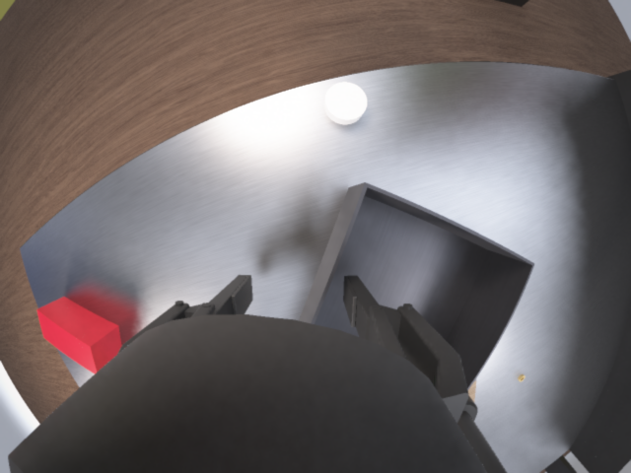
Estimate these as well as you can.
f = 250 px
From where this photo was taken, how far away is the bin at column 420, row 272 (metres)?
It's roughly 0.197 metres from the lens.
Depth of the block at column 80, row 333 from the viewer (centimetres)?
Around 16.8 centimetres.
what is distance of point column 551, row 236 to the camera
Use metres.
0.198 metres or so.
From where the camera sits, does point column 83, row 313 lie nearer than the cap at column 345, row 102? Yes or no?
No.
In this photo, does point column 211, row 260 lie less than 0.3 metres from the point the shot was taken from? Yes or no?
Yes.
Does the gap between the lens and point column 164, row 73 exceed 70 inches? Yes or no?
No.
